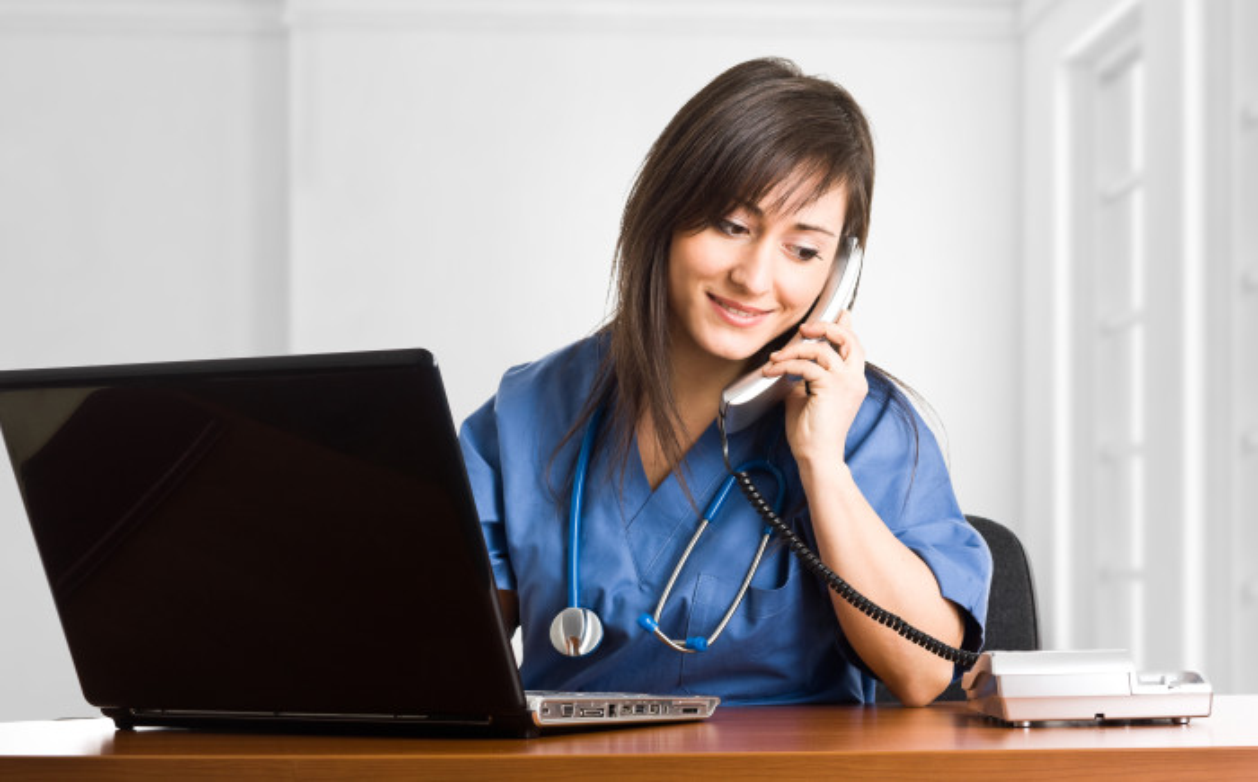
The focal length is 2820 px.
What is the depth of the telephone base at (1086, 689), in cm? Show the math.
Opposite edges: (962, 689), (1212, 689)
Physical span: about 18.0 cm
Apparent span = 1212 - 962 = 250 px
Distance from the camera = focal length * physical span / apparent span = 2820 * 18.0 / 250 = 203.0 cm
